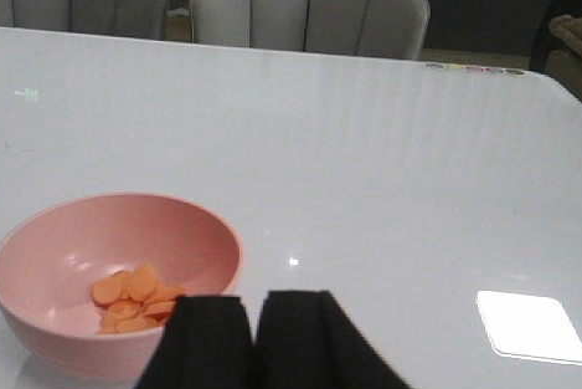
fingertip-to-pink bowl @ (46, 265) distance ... 27.6 cm.
